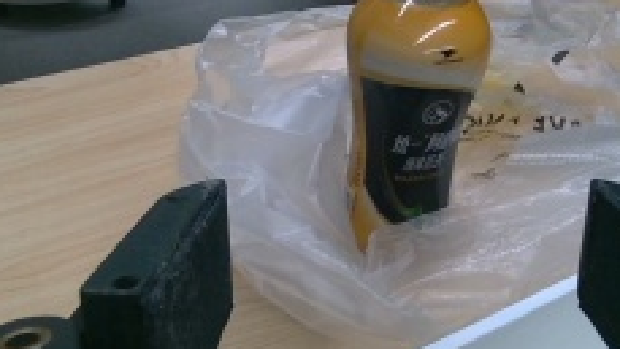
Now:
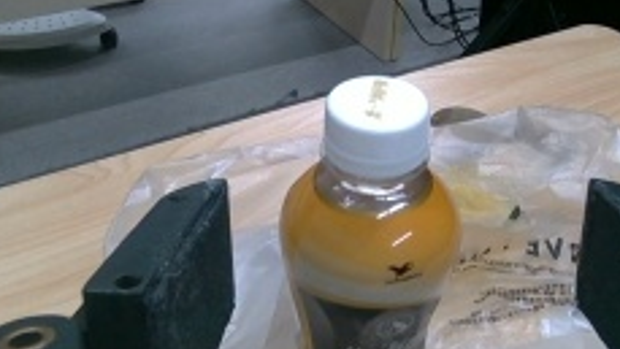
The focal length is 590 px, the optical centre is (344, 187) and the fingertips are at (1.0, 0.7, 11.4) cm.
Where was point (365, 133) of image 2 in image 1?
out of view
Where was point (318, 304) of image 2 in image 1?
[377, 90]
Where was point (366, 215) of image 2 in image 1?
[421, 6]
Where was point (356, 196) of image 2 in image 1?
out of view
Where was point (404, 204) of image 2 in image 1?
[450, 1]
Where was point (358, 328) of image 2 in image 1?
[408, 112]
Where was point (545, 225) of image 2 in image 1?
[550, 103]
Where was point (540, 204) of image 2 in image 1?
[543, 82]
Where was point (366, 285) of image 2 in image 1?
[419, 65]
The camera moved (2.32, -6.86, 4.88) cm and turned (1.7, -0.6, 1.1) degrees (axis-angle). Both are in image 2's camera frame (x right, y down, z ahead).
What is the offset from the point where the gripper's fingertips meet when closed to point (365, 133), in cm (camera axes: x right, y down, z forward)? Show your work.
Same point in image 1: out of view, so can't triangulate
Estimated depth ≈ 15.6 cm
Right of the camera = (x − centre x) × depth / focal length = (365 − 344) × 15.6 / 590 = 0.6 cm
Down from the camera = (y − centre y) × depth / focal length = (133 − 187) × 15.6 / 590 = -1.4 cm
Offset = (right, down, depth) − fingertips = (0.6, -1.4, 15.6) − (1.0, 0.7, 11.4) = (-0.4, -2.1, 4.2) cm
Between the fingers? no
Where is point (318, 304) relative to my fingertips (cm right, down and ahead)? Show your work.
Same point in image 1: (377, 90)
Lens distortion: small
With the camera's turn undone = (377, 90) rotated by (-1.7, 0.6, -1.1) degrees = (381, 107)
Disparity in y = 107 − 304 = -197 px
Pixels from centre = 107 − 187 = -80 px
Depth = (focal length × move down − pixels from centre × move ahead) / disparity = (590 × (-6.86) − (-80) × 4.88) / (-197) = (-4047.4 − (-390.4)) / (-197) = -3657 / (-197) = 18.6 cm
Right of the camera = (x − centre x) × depth / focal length = (318 − 344) × 18.6 / 590 = -0.8 cm
Down from the camera = (y − centre y) × depth / focal length = (304 − 187) × 18.6 / 590 = 3.7 cm
Offset = (right, down, depth) − fingertips = (-0.8, 3.7, 18.6) − (1.0, 0.7, 11.4) = (-1.8, 3.0, 7.2) cm
Between the fingers? no
